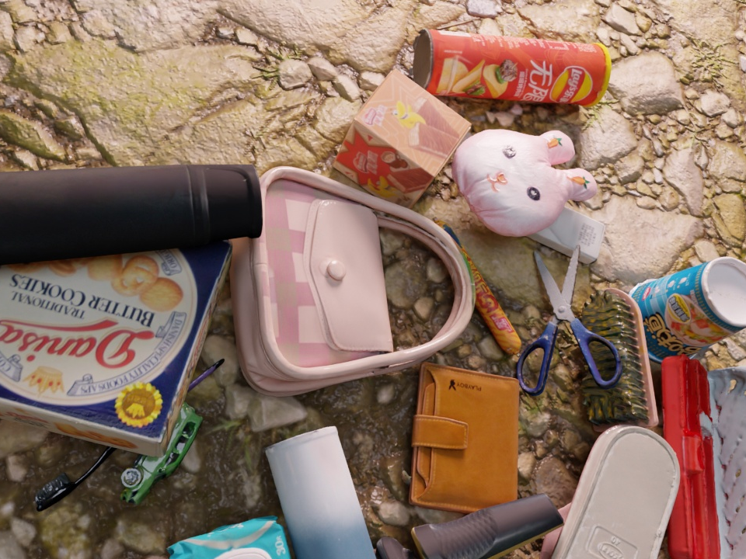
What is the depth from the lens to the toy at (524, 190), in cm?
73.3
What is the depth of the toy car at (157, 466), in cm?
58.1
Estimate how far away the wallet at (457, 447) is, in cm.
65.8
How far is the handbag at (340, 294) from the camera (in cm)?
66.2
